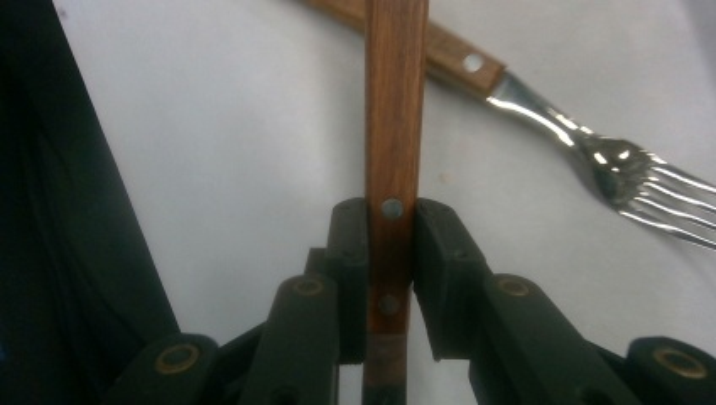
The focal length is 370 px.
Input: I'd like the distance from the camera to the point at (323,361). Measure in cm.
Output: 5.0
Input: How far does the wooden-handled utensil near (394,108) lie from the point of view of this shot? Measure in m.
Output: 0.081
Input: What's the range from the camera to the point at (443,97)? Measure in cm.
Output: 13.0
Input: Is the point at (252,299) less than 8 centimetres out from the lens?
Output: no
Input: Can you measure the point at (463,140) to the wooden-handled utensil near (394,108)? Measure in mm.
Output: 58
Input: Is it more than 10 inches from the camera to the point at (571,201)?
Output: no
